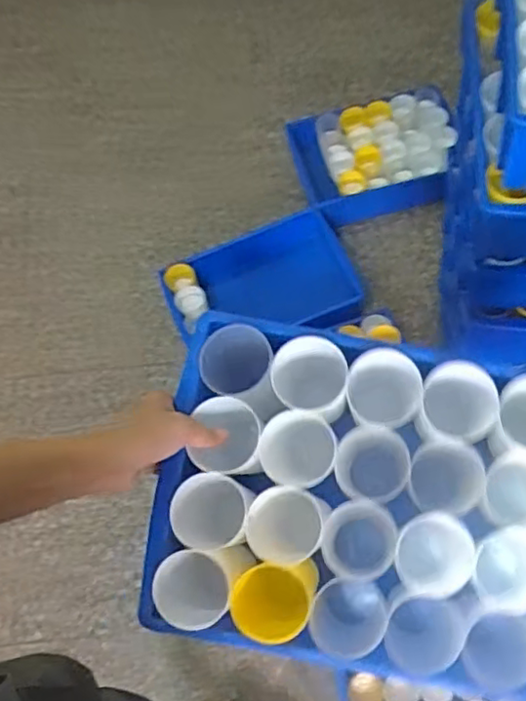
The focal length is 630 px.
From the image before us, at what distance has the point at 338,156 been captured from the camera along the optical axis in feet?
5.18

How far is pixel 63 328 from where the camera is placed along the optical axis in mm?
1562

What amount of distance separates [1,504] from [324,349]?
273 mm

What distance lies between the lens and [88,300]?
1588mm

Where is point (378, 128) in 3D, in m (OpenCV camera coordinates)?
(0.288, -0.517, 1.562)

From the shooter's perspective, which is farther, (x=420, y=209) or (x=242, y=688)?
(x=420, y=209)

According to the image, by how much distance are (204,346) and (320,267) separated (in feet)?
3.17

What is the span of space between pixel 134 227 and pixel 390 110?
0.69 meters

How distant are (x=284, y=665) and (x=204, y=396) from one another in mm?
831

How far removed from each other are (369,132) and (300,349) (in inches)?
45.04

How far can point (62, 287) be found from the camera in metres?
1.60

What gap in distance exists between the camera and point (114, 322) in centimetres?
154.8

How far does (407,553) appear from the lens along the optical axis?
54.5cm

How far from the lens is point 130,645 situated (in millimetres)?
1236

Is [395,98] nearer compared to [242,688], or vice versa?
[242,688]

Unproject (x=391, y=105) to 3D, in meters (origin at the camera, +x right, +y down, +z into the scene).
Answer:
(0.331, -0.588, 1.613)

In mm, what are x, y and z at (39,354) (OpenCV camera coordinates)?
(-493, 23, 1548)

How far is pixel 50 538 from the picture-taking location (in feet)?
4.47

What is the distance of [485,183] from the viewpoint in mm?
707

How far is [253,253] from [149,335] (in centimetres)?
30.2
